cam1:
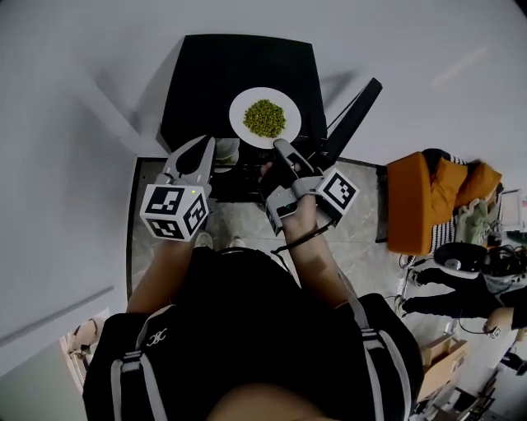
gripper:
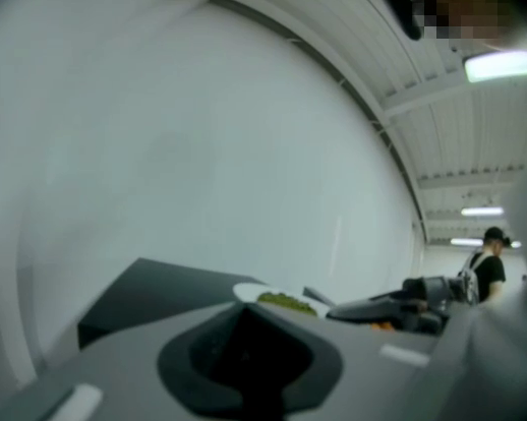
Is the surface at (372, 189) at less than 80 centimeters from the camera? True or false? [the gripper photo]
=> False.
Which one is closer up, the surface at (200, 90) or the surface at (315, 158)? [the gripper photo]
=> The surface at (200, 90).
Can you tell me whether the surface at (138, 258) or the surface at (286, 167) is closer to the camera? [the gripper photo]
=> The surface at (138, 258).
